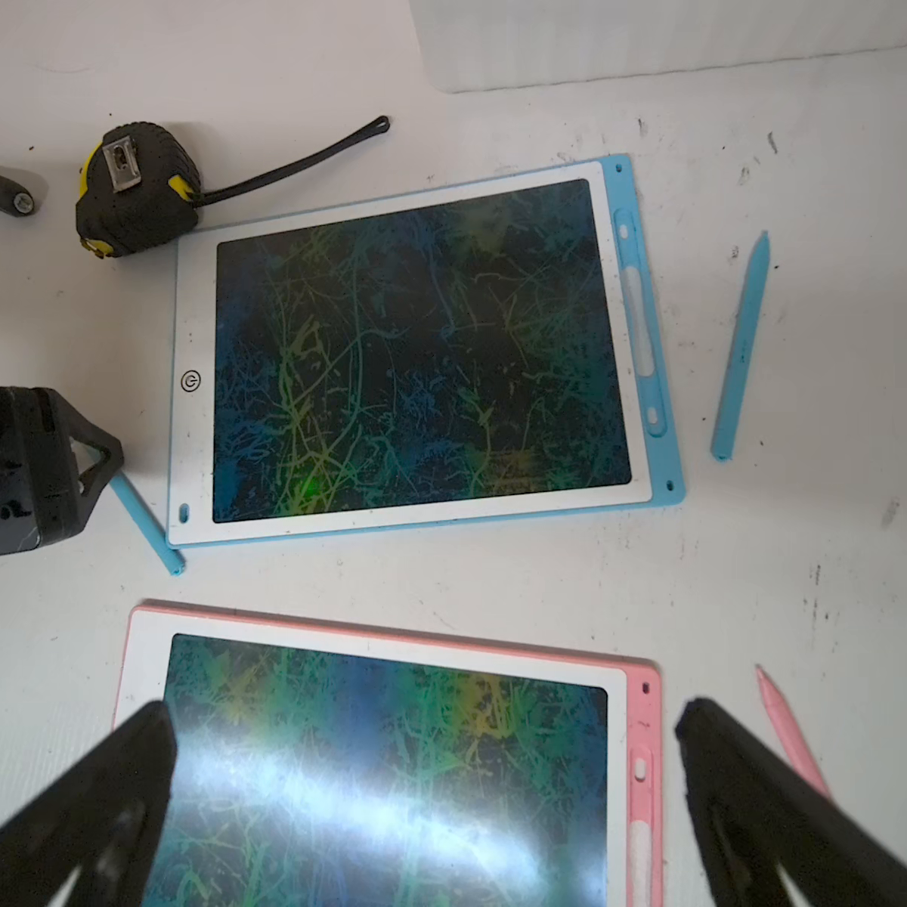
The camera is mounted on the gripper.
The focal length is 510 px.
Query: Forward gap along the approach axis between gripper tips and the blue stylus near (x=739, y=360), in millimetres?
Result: approximately 191 millimetres
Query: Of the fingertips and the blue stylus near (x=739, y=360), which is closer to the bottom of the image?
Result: the fingertips
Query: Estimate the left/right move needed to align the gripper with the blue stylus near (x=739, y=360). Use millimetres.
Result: right 165 millimetres
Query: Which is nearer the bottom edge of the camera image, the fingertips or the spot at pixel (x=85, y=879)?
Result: the spot at pixel (x=85, y=879)
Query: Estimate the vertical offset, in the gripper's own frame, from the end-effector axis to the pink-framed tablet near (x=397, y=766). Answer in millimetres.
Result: down 154 millimetres
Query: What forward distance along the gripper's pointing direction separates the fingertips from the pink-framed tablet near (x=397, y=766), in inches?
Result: approximately 3.8 inches
